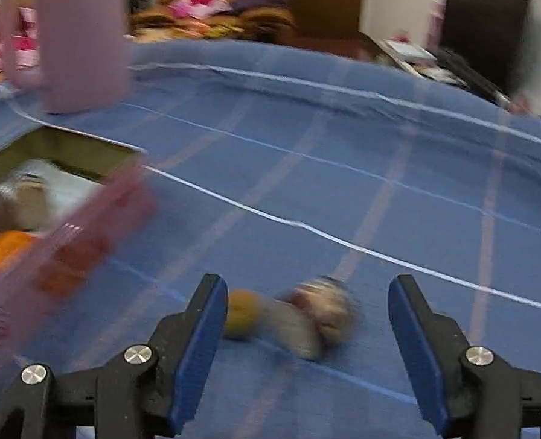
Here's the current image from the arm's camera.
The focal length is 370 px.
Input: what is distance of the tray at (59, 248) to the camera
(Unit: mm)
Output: Roughly 182 mm.
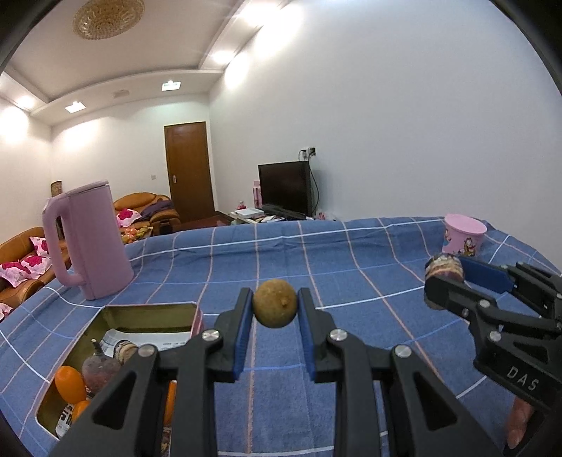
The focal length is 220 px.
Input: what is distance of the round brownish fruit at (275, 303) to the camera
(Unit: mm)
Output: Roughly 104 mm.
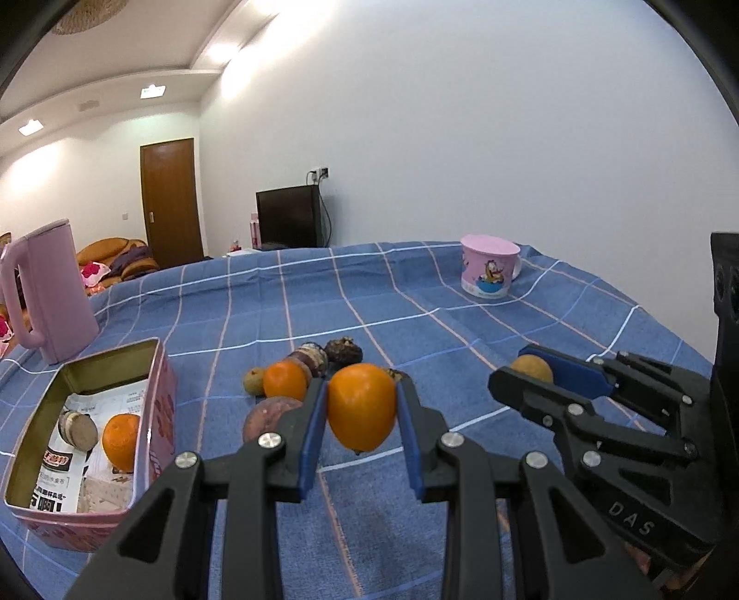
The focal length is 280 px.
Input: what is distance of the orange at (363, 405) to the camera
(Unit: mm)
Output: Roughly 110 mm.
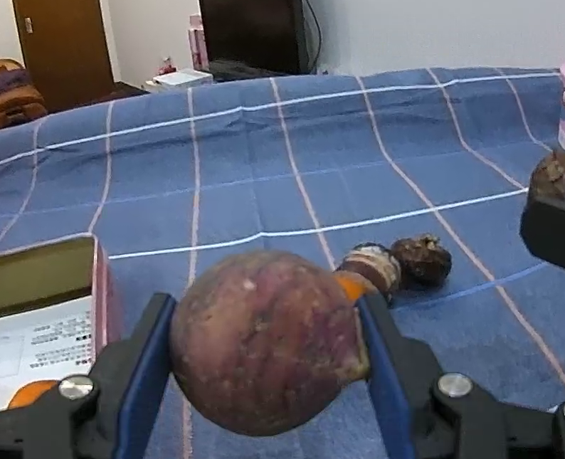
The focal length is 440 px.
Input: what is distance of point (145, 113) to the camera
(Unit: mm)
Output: Roughly 423 mm.
